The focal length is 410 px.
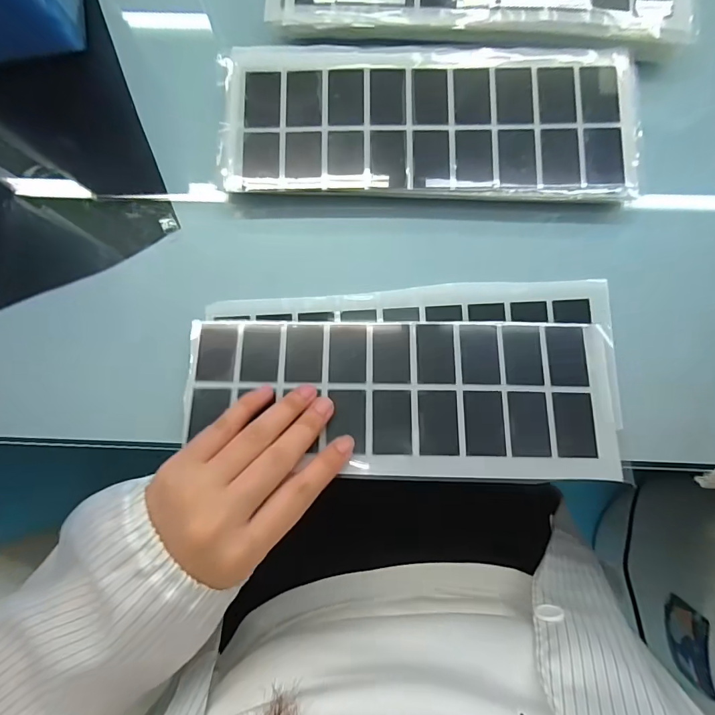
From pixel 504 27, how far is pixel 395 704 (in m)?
0.412

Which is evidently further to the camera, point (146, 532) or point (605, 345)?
point (605, 345)

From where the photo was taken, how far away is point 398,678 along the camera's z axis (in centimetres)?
22.6

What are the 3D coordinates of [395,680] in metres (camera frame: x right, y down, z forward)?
(0.021, 0.176, 0.225)

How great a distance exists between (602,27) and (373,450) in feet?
1.045

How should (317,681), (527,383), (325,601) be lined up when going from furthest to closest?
(325,601), (527,383), (317,681)

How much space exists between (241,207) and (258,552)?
22.5 centimetres

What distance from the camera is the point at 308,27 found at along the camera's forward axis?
0.281 meters

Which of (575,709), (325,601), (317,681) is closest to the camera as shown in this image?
(575,709)

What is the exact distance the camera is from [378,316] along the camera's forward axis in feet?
0.920

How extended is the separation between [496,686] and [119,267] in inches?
13.69

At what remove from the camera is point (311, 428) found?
0.797 ft

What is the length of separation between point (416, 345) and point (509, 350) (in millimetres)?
61

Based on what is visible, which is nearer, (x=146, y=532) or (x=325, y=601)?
(x=146, y=532)

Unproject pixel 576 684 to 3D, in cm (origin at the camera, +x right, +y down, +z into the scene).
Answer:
(11.2, 16.7, 21.1)

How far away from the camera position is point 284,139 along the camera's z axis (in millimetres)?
282

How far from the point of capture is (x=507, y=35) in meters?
0.279

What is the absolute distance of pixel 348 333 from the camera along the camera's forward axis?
278mm

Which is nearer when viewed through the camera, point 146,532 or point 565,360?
point 146,532

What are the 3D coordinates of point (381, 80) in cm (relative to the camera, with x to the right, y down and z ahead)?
(1.7, -19.1, 28.4)

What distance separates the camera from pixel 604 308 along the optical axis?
0.911 ft

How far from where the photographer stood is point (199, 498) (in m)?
0.205

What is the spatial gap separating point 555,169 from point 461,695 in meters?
0.317
